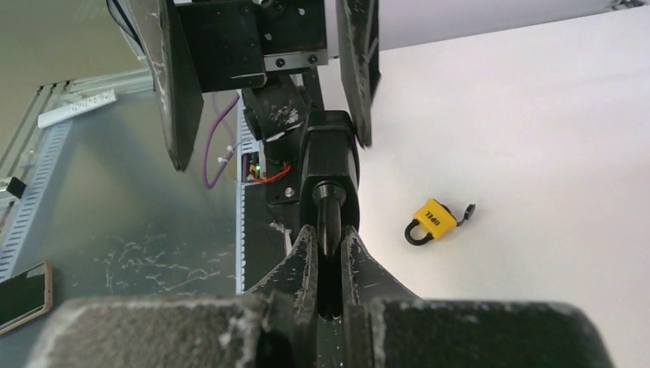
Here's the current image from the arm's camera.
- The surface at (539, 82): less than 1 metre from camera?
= yep
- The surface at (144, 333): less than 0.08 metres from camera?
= yep
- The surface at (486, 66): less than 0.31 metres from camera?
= nope
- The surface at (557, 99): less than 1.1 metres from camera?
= yep
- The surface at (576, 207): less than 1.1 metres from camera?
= yep
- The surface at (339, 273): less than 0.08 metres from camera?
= nope
